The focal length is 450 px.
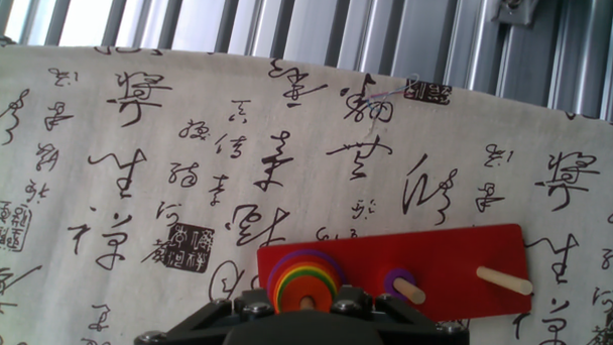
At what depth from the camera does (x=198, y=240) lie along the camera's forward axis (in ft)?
1.028

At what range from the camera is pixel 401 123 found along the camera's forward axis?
1.048 feet

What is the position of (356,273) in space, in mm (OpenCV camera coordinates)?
(33, 67, 303)

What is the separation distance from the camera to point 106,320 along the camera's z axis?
1.006 ft

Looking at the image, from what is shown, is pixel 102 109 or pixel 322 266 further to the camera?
pixel 102 109

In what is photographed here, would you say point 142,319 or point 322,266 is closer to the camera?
point 322,266

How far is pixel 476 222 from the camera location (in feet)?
1.040

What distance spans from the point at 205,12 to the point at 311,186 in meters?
0.148

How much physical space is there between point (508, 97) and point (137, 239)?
0.279m

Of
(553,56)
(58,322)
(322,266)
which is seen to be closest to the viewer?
(322,266)

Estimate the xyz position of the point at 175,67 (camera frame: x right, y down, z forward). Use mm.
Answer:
(-90, -73, 314)

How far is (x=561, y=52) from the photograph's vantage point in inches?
13.01

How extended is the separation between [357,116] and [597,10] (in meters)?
0.196

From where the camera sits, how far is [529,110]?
0.315 m

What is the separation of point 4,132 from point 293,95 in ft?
0.664

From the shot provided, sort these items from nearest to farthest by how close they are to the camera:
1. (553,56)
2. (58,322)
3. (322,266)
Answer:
1. (322,266)
2. (58,322)
3. (553,56)

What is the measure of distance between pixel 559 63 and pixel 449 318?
0.652 feet

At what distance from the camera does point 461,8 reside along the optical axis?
334mm

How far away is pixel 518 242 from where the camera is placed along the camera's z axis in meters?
0.306

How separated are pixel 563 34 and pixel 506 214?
0.139m

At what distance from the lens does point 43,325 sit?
30.6cm

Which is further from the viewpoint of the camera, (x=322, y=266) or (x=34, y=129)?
(x=34, y=129)

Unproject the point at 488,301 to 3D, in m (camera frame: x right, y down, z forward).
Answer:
(0.120, 0.085, 0.302)
